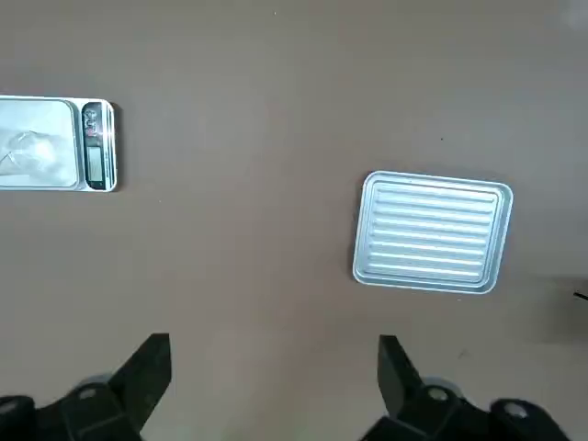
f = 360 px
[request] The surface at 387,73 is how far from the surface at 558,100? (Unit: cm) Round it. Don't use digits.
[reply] twenty-nine centimetres
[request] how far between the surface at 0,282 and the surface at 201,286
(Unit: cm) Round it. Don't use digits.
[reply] thirty-six centimetres
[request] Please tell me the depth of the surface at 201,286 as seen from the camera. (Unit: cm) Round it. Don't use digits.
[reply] sixty-four centimetres
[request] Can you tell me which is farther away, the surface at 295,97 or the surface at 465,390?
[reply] the surface at 465,390
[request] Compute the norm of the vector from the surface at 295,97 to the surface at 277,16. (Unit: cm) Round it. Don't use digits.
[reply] thirteen centimetres
